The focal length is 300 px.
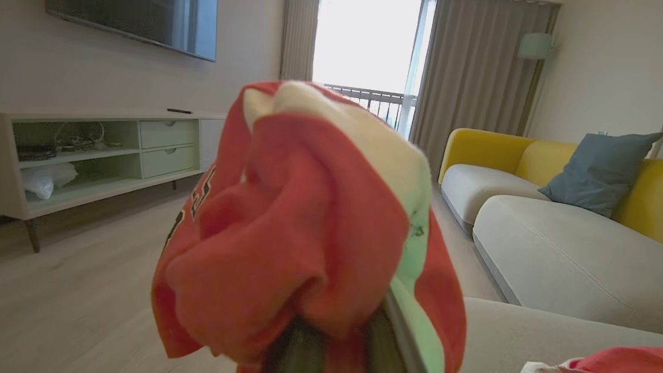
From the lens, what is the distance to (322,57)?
3571 mm

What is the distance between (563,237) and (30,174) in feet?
5.970

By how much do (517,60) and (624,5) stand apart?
1176 mm

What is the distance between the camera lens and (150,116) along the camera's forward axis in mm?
1422

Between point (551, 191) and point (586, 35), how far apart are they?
1.838 m

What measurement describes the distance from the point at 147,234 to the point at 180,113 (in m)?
0.768

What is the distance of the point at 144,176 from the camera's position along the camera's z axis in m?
1.479

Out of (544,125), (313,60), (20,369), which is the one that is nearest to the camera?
(20,369)

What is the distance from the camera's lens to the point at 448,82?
10.935 ft

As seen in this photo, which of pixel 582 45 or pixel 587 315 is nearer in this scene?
pixel 587 315

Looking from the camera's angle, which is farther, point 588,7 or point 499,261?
point 588,7

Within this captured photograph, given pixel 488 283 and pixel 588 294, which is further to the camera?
pixel 488 283

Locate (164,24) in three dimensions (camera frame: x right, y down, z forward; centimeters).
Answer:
(-96.8, -93.8, 175.9)

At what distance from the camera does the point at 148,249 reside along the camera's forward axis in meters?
1.197

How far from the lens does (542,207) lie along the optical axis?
1238mm

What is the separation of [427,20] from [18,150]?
3589 mm

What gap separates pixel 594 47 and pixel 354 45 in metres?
2.308

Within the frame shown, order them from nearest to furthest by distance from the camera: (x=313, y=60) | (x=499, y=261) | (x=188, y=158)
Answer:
(x=499, y=261) < (x=188, y=158) < (x=313, y=60)

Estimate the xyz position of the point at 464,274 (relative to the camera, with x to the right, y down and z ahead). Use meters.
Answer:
(0.603, 0.401, 1.307)

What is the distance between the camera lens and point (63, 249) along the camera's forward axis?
1.130 m

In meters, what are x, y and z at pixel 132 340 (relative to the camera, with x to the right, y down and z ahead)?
(-0.517, 0.400, 0.762)

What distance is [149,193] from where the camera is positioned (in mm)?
1810

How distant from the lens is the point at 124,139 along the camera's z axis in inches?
55.27
